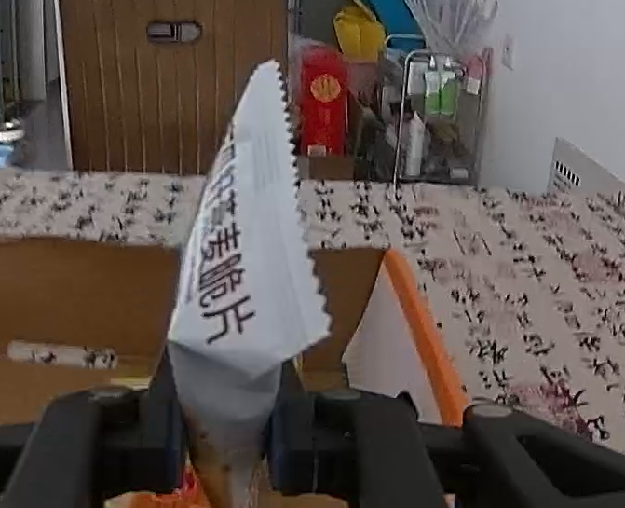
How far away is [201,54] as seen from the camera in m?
1.089

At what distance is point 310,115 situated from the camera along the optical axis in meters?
1.830

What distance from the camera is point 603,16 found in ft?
4.127

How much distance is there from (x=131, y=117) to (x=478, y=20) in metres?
1.346

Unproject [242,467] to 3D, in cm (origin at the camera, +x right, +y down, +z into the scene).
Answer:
(-1.1, 3.4, 10.7)

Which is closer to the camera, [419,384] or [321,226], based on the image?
[419,384]

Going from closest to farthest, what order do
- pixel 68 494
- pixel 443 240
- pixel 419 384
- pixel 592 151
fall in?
1. pixel 68 494
2. pixel 419 384
3. pixel 443 240
4. pixel 592 151

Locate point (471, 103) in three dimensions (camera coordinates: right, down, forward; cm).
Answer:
(48.0, -43.6, 199.8)

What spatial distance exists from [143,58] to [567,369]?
0.888 m

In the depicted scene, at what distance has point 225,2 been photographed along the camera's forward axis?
109.5cm

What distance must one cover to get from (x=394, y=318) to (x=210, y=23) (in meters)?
0.912

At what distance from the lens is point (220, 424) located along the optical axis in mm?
102

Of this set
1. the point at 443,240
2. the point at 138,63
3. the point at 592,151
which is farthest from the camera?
the point at 592,151

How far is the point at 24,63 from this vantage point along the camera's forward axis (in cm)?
355.1

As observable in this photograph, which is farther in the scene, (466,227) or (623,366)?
(466,227)

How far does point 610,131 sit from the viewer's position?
1257 mm

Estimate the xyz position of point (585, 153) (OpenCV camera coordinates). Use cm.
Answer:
(57.4, -19.9, 136.3)

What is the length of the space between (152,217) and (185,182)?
8.2 centimetres

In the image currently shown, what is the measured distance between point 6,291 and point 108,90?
0.796 m

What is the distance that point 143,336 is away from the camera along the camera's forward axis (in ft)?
1.106

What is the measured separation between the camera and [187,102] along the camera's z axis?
1100 mm

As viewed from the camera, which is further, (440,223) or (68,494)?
(440,223)

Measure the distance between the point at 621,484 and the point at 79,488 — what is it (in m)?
0.062
